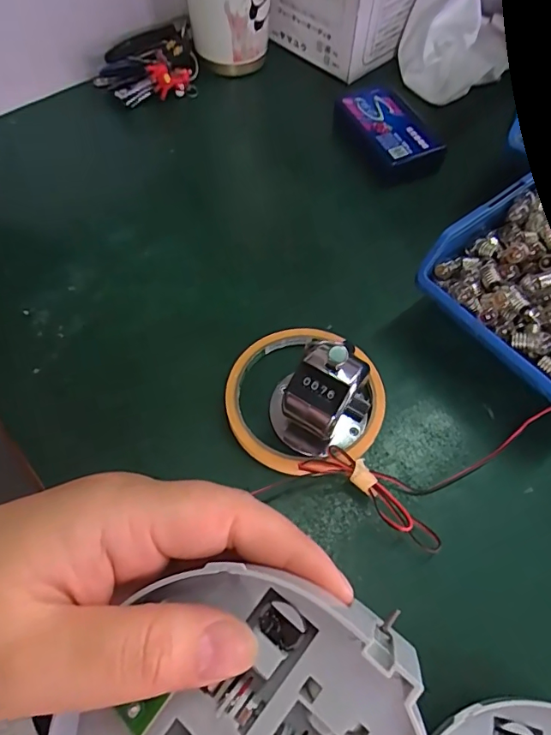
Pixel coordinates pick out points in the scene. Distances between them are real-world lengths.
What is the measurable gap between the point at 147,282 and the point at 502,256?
21.9cm

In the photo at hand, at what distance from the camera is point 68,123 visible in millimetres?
418

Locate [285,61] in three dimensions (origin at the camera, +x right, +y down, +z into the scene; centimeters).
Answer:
(1.0, -29.3, 46.2)

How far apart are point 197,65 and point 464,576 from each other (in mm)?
451

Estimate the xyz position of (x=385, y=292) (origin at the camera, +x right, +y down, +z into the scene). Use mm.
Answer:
(73, -50, 322)

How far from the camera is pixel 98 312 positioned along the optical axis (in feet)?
1.015

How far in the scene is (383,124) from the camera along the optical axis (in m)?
0.379

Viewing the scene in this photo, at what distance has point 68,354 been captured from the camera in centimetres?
29.5

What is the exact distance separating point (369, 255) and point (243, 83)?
244 mm

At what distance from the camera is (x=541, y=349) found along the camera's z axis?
0.249 m

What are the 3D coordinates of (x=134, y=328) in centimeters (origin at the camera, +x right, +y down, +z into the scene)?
(-9.0, -2.5, 30.6)

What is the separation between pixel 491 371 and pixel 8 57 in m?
0.398

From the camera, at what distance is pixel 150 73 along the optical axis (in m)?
0.404

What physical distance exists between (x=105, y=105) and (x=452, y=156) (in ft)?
0.993

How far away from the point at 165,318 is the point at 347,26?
11.76 inches

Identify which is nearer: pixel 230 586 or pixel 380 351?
pixel 230 586

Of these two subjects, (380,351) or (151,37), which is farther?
(151,37)

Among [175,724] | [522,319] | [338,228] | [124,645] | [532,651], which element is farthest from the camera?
[338,228]

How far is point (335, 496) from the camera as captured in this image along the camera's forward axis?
9.96 inches

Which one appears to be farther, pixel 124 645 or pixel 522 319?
pixel 522 319

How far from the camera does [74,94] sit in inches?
16.73

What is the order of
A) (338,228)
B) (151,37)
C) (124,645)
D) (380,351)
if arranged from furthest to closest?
(151,37) → (338,228) → (380,351) → (124,645)

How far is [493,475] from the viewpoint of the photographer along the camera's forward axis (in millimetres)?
261
